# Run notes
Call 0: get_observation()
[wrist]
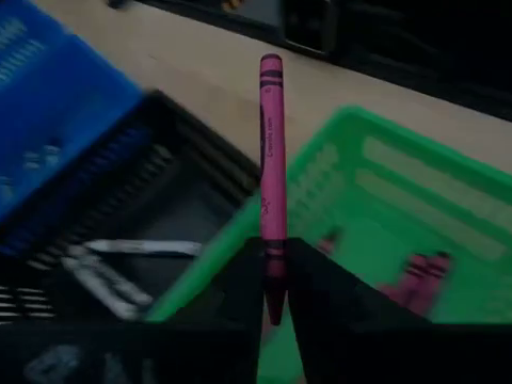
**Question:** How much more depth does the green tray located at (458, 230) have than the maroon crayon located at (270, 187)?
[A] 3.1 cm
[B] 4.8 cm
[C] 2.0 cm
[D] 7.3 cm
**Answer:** D

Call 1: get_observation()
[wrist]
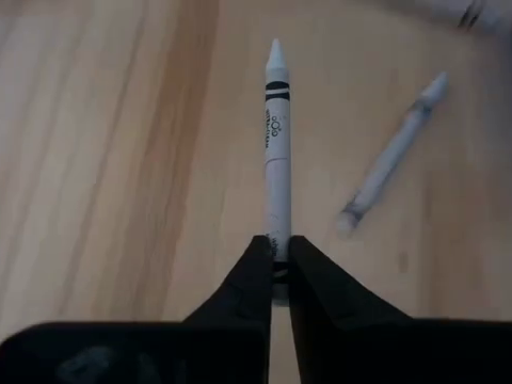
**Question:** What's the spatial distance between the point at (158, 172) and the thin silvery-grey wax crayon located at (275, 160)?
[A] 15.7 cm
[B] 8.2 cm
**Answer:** B

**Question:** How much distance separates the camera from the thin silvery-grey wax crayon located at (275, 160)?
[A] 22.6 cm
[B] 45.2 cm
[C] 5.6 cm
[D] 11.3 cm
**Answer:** D

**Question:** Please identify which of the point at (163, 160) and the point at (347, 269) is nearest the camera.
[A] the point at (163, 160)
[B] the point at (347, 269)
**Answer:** B

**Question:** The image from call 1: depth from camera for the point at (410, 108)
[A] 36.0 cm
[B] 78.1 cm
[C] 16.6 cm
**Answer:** C

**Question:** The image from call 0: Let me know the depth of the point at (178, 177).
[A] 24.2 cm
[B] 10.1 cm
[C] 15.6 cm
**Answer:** A

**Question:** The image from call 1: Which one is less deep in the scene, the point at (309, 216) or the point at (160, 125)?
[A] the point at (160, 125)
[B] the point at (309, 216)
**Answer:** B

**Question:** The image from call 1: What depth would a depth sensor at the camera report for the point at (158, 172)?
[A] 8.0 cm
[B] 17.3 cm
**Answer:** B

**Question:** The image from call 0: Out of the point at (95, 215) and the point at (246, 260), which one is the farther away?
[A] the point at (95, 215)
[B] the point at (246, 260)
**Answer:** A

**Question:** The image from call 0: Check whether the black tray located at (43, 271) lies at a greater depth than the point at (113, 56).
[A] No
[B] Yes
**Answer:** A

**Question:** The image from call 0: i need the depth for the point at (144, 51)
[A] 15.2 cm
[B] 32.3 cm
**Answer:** B

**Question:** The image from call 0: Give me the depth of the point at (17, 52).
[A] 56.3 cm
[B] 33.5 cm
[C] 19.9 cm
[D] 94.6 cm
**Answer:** B

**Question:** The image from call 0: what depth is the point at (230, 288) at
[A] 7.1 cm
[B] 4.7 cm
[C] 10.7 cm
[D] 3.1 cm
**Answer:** A

